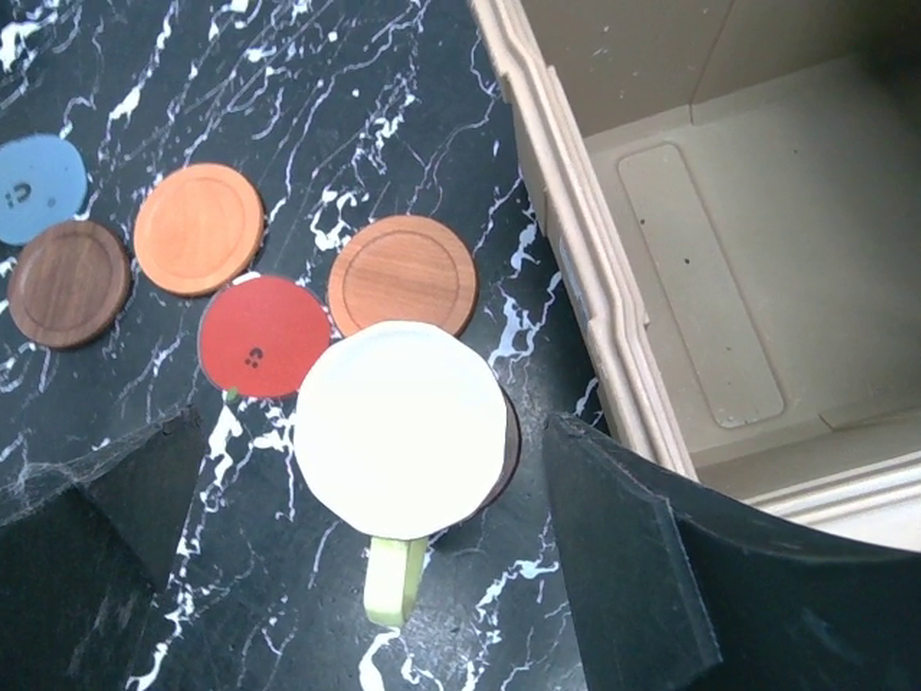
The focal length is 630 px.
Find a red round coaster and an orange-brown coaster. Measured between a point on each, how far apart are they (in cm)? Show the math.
Red round coaster: at (265, 330), depth ≈ 38.4 cm
Orange-brown coaster: at (197, 238), depth ≈ 40.2 cm
Difference across the image ≈ 7.7 cm
Depth difference = 40.2 − 38.4 = 1.8 cm
Straight-line distance = √(difference across the image² + depth difference²) = √(7.7² + 1.8²) = 7.9 cm
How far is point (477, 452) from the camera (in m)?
0.230
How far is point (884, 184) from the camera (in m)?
0.330
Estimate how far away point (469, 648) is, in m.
0.327
